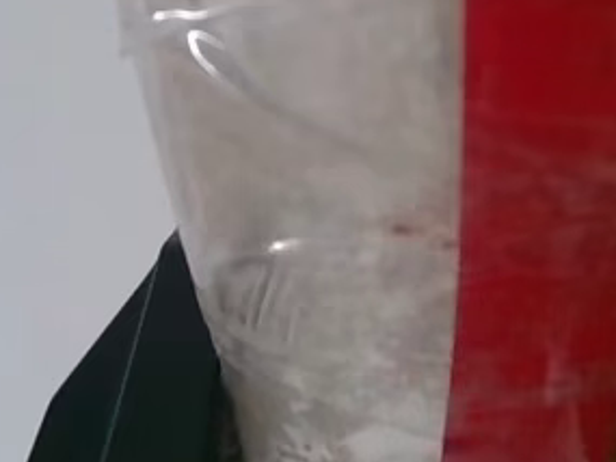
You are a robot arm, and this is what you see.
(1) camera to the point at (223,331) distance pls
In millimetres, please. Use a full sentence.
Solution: The point at (223,331) sits 71 millimetres from the camera.
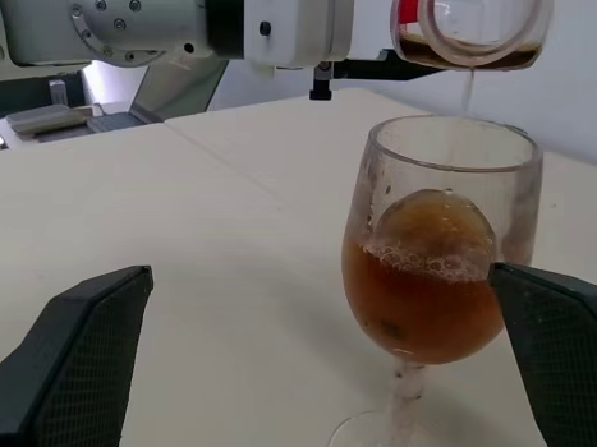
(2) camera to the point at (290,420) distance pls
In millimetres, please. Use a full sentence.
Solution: The point at (290,420) sits 286 millimetres from the camera.
